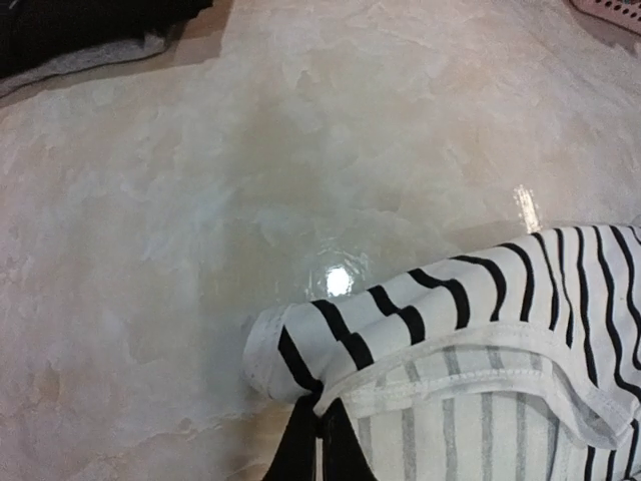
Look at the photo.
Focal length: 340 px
* **point (556, 183) compared to point (130, 370), nearer:** Point (130, 370)
* **depth of point (105, 291):** 13.6 centimeters
* **real distance point (556, 183) to point (214, 272):** 18.0 centimeters
* **point (558, 459) depth estimate:** 10.9 centimeters
* **point (214, 406) distance from viewpoint:** 12.3 centimeters
* **estimated depth of point (214, 272):** 14.0 centimeters
* **point (260, 199) observed depth:** 14.9 centimeters
